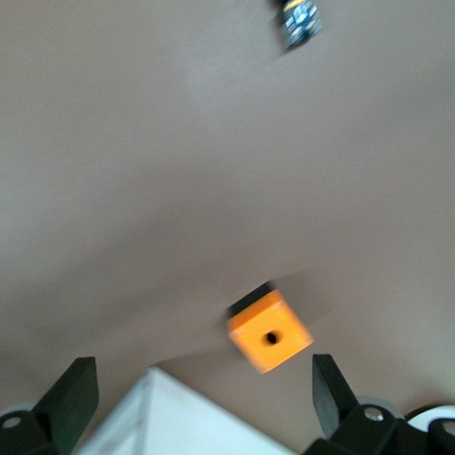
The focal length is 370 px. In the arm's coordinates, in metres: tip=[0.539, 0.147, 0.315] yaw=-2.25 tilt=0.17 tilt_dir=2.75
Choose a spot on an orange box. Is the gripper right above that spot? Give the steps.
Orange box: pixel (265, 329)
Going straight down, the gripper lands at: (205, 206)
Gap right in the image ≈ 0.070 m
Gap up in the image ≈ -0.146 m
Image right, in the arm's axes = (cos(yaw), sin(yaw)) = (cos(-2.25), sin(-2.25)) = (-0.628, -0.778)
Image up, in the arm's axes = (-sin(yaw), cos(yaw)) = (0.778, -0.628)
Move = gap right × image right + gap up × image up = 0.070 × (-0.628, -0.778) + (-0.146) × (0.778, -0.628) = (-0.158, 0.037) m
Goal = tip + move = (0.539, 0.147) + (-0.158, 0.037) = (0.381, 0.184) m
Distance to move = √((-0.158)² + 0.037²) = 0.162 m
Lined up (within 0.02 m)? 0.162 ≥ 0.02, so no
